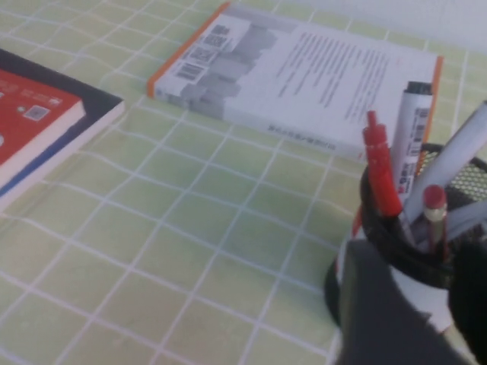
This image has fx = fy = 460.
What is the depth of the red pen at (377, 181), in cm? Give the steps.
True size ≈ 1.1 cm
Edges: (369, 184), (392, 178)
Size in pixels = √((392 - 369)² + (184 - 178)²) = 24 px
Distance from the camera = focal length · true size / size in pixels = 460 · 1.1 / 24 = 21.1 cm
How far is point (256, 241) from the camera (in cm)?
33.6
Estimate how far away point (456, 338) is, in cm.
29.7
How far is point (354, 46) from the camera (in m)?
0.507
